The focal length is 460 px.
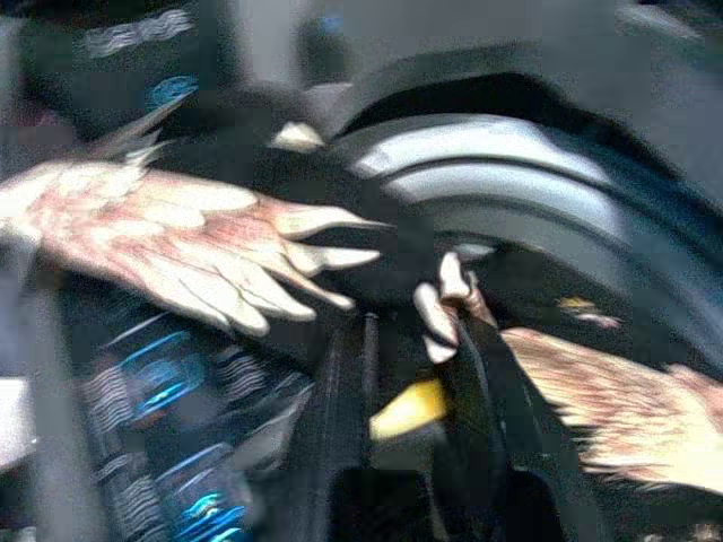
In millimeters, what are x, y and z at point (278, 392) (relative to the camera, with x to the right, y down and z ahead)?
(-19, 29, 105)

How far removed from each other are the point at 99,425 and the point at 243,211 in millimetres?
61

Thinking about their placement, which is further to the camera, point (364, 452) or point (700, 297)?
point (700, 297)

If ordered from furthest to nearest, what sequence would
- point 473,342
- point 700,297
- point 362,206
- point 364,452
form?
point 700,297 → point 362,206 → point 473,342 → point 364,452

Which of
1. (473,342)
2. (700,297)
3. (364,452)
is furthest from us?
(700,297)

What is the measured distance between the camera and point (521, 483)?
67 millimetres

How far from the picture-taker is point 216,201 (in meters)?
0.114

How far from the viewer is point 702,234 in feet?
1.104

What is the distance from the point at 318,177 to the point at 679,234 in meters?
0.341

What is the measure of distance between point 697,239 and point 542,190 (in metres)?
0.116

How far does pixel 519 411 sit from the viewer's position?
0.076 m

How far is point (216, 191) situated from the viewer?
115mm

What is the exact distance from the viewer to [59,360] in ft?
0.370

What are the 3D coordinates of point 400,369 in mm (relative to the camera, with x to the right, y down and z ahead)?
(8, 22, 96)

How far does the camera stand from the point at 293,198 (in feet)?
0.379

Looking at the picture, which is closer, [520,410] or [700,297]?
[520,410]

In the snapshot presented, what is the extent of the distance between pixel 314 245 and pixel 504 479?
63 mm

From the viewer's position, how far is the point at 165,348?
11.2 centimetres

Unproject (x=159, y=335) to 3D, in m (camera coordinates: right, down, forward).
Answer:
(-0.050, 0.018, 0.113)

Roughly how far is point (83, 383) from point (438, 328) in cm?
8.7

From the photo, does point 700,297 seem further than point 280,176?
Yes

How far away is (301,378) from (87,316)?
58mm

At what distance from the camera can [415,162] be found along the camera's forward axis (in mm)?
366
